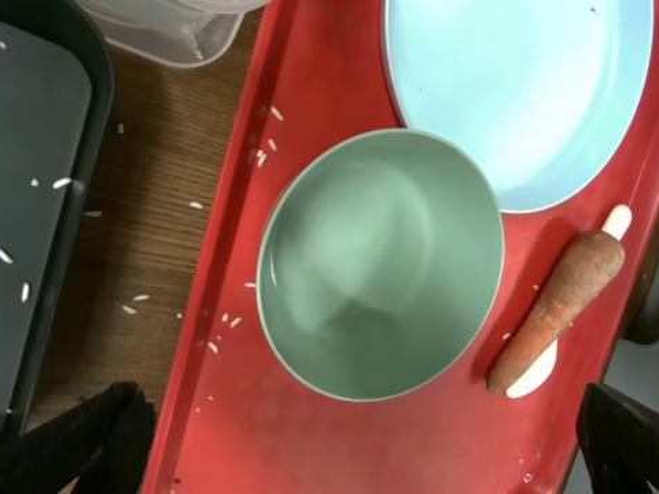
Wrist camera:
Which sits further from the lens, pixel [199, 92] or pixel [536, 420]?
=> pixel [536, 420]
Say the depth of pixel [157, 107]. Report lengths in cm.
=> 18.7
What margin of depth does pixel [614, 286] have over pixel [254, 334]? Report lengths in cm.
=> 8.9
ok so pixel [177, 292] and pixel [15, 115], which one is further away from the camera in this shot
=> pixel [177, 292]
